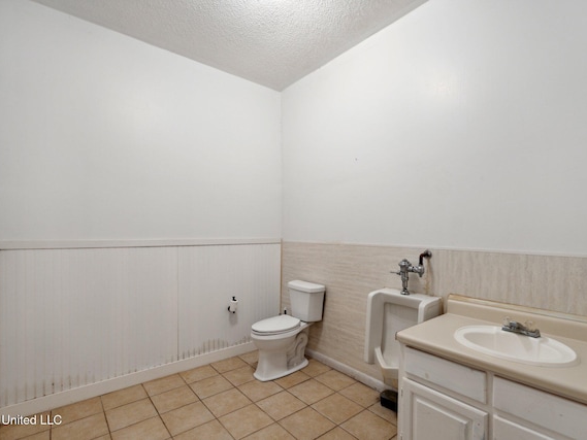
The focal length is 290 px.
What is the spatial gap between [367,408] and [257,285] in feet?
4.65

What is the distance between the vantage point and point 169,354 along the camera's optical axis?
235cm

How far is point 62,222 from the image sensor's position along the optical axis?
6.42ft

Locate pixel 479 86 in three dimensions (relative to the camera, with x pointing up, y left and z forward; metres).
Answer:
(0.74, -1.03, 1.58)

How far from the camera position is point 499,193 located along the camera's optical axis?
1.49 m

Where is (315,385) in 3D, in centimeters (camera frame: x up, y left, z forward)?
(-124, -16, 215)

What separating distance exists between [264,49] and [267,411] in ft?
8.74

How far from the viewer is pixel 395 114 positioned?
1991 millimetres

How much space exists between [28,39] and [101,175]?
2.98 feet

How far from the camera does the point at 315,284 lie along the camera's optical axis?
2.53m

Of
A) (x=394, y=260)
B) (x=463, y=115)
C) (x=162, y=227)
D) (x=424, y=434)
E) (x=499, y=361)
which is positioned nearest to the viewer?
(x=499, y=361)

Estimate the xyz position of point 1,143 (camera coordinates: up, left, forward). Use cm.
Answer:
(46, 175, 179)

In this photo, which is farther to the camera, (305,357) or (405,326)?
(305,357)

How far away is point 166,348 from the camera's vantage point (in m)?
2.34

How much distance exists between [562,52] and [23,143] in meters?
3.00

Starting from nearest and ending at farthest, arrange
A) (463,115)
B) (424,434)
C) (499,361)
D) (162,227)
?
(499,361)
(424,434)
(463,115)
(162,227)

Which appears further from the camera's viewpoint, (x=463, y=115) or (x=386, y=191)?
(x=386, y=191)

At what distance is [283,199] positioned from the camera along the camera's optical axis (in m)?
3.03

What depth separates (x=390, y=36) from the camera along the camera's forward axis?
2.03 meters

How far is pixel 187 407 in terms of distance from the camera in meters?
1.91

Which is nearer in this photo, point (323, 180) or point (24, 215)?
point (24, 215)

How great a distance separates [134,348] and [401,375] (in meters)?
1.92

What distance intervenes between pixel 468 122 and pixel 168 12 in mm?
2058
